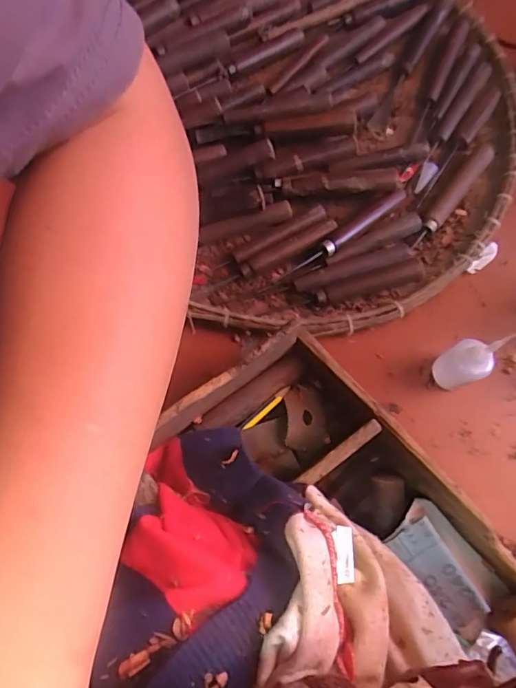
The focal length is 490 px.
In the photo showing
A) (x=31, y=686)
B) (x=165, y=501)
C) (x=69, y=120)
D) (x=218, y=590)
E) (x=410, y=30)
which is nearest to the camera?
(x=31, y=686)

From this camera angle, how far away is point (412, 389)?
0.467m

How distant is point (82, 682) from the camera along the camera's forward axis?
0.473 ft

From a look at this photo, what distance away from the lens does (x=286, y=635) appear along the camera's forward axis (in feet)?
0.803

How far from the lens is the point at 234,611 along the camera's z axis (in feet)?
0.828

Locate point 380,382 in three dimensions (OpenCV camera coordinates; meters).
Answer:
(0.117, 0.036, 0.466)

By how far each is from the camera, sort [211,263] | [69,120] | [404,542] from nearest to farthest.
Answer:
[69,120], [404,542], [211,263]

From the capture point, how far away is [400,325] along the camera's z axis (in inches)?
18.91

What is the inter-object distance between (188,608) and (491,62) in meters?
0.600

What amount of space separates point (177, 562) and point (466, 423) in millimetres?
308

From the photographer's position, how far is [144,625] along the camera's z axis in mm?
250

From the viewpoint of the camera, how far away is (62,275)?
16.3 cm

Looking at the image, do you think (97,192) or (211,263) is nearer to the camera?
(97,192)

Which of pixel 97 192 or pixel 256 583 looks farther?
pixel 256 583

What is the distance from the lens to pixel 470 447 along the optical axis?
452 millimetres

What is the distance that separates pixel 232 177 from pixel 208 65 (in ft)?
0.423

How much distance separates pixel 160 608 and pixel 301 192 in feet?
1.250

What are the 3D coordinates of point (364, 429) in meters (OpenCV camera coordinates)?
(0.078, 0.062, 0.356)

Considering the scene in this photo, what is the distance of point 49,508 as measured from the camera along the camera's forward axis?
146mm

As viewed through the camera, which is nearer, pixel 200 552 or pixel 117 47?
pixel 117 47

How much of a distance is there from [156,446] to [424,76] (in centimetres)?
49.1

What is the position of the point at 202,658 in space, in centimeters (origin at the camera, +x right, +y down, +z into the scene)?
(-2.7, 15.4, 24.1)
